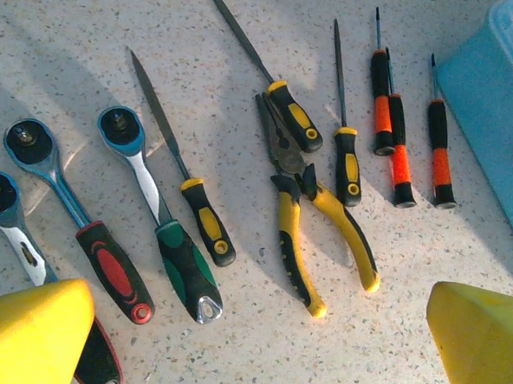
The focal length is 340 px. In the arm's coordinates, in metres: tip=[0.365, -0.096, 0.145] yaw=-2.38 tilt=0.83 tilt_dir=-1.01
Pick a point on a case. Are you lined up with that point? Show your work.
Case: pixel (497, 100)
Spot straight below the gripper: (218, 295)
Error right in the picture ≈ 0.200 m
Error up in the picture ≈ 0.139 m
Picture right, in the arm's axes = (cos(yaw), sin(yaw)) = (cos(-2.38), sin(-2.38)) = (-0.724, -0.690)
Picture up, in the arm's axes = (-sin(yaw), cos(yaw)) = (0.690, -0.724)
Move = error right * picture right + error up * picture up = 0.200 * (-0.724, -0.690) + 0.139 * (0.690, -0.724) = (-0.049, -0.239) m
New position = tip + move = (0.365, -0.096) + (-0.049, -0.239) = (0.316, -0.335) m
Distance to move = sqrt((-0.049)^2 + (-0.239)^2) = 0.244 m
Lined up (within 0.02 m)? 0.244 >= 0.02, so no
